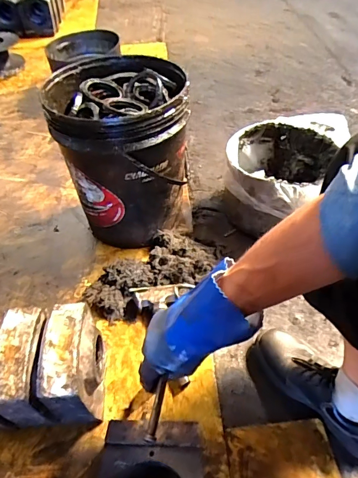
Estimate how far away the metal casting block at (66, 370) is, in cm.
64.8
